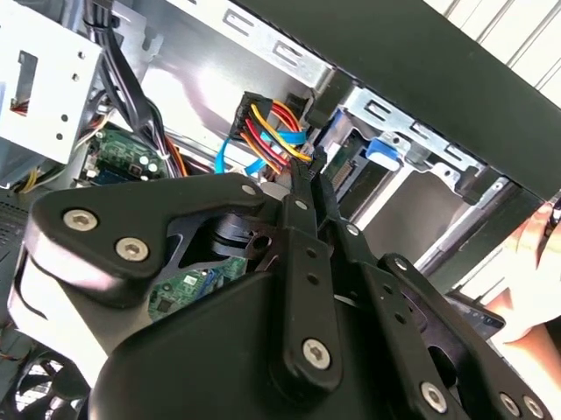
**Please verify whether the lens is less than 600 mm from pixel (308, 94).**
yes

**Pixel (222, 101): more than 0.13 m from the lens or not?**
yes

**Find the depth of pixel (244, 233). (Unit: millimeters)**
112 mm.

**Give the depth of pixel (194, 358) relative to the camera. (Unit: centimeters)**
Roughly 6 cm.

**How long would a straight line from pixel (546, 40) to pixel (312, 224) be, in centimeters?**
About 33 cm, straight-line.

